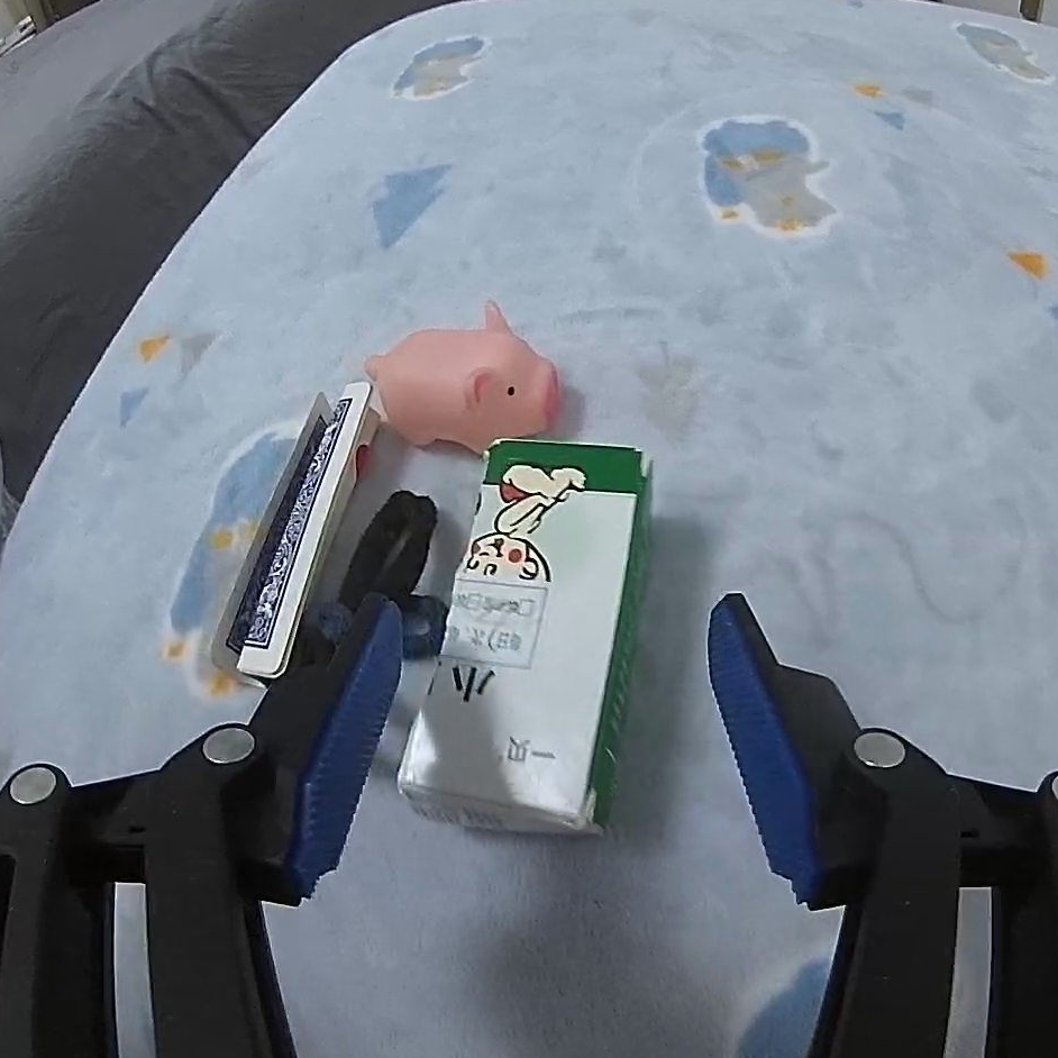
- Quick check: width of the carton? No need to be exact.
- 37 mm.
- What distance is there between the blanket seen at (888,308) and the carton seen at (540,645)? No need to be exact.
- 154 mm.
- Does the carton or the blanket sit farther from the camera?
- The blanket.
